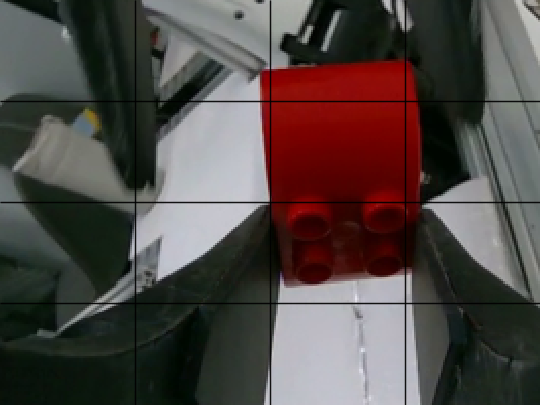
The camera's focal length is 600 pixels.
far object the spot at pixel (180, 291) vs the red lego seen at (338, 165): the red lego seen at (338, 165)
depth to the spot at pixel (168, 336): 7 centimeters
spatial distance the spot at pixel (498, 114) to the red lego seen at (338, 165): 40 centimeters
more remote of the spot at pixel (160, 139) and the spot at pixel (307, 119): the spot at pixel (160, 139)
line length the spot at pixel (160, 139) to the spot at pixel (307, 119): 97 centimeters
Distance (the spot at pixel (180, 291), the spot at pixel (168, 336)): 2 centimeters
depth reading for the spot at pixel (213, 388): 9 centimeters
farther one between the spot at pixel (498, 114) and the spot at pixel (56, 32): the spot at pixel (56, 32)
